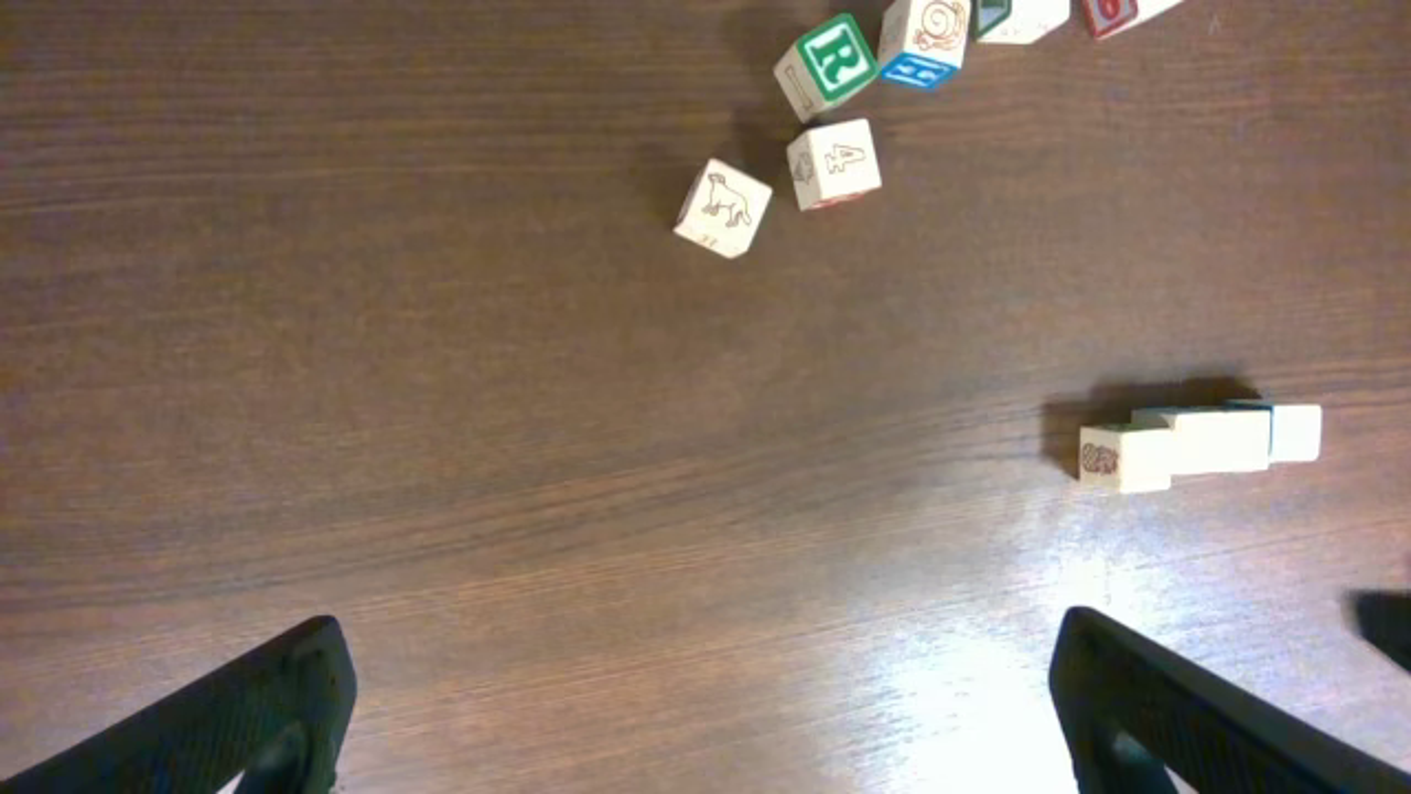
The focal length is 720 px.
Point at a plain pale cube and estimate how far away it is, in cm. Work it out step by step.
Location: (728, 199)
Edge pixels: (707, 245), (740, 173)
Size in the image = sqrt((740 - 707)**2 + (245 - 173)**2) = 79 px
Actual size ~ 3.3 cm
Depth = focal length * actual size / size in the image = 720 * 3.3 / 79 = 30.1 cm
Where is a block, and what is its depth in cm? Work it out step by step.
Location: (834, 168)
Edge pixels: (793, 174), (874, 153)
Size in the image = sqrt((874 - 793)**2 + (174 - 153)**2) = 84 px
Actual size ~ 3.6 cm
Depth = focal length * actual size / size in the image = 720 * 3.6 / 84 = 30.9 cm
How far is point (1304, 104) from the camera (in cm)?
39.9
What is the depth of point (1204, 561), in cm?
40.3
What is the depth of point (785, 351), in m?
0.345
